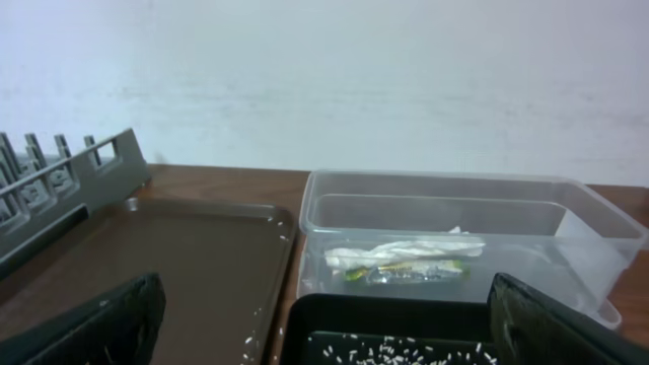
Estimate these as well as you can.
**Figure out whether the surface at column 105, row 318 or the surface at column 367, row 118 is nearer the camera.**
The nearer to the camera, of the surface at column 367, row 118 and the surface at column 105, row 318, is the surface at column 105, row 318.

**From this vantage point, how far off is the surface at column 616, row 20?**
The camera depth at the surface at column 616, row 20 is 0.490 m.

**Estimate depth: the surface at column 422, row 331.**
The distance from the camera to the surface at column 422, row 331 comes out to 0.308 m.

**What's the distance between the surface at column 616, row 20 and the surface at column 364, row 201?**
The estimated distance from the surface at column 364, row 201 to the surface at column 616, row 20 is 0.476 m.

**I want the one farther from the camera, the surface at column 273, row 206 or the surface at column 364, row 201.**
Between the surface at column 273, row 206 and the surface at column 364, row 201, the object deeper in the scene is the surface at column 273, row 206.

**Please report the distance between the lens and the surface at column 78, row 278.**
The surface at column 78, row 278 lies at roughly 0.371 m from the camera.

